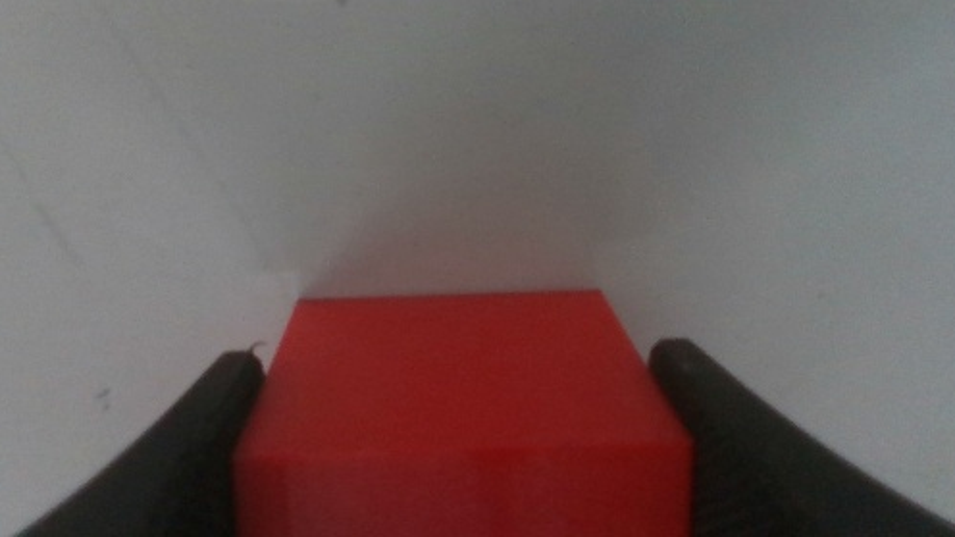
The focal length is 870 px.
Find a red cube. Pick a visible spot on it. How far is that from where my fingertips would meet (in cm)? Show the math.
Where the fingertips would meet: at (465, 404), depth ≈ 11.9 cm
Red cube: at (459, 412), depth ≈ 10.1 cm
Forward = object depth - fingertip depth = 10.1 - 11.9 = -1.8 cm
Right of the fingertips ≈ -0.1 cm
Down from the fingertips ≈ -0.3 cm
Total distance = sqrt(forward^2 + right^2 + down^2) = sqrt((-1.8)^2 + (-0.1)^2 + (-0.3)^2) = 1.8 cm
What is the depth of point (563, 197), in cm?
14.2
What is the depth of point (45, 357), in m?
0.14
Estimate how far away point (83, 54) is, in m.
0.13
